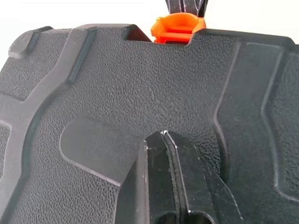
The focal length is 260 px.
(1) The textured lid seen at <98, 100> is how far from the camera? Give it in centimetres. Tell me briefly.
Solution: The depth of the textured lid seen at <98, 100> is 14.2 centimetres.
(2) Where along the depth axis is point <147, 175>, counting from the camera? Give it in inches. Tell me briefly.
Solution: From the viewpoint of this photo, point <147, 175> is 2.6 inches away.
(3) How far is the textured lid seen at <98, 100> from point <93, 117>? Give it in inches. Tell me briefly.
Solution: Measured point to point, the textured lid seen at <98, 100> and point <93, 117> are 0.4 inches apart.
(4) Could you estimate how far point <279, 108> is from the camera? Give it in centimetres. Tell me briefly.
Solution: Seen from the camera, point <279, 108> lies at a depth of 10.1 centimetres.
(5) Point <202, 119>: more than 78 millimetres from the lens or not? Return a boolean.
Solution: true
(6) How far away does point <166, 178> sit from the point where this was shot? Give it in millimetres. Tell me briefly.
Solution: Along the camera's viewing axis, point <166, 178> is 67 millimetres out.
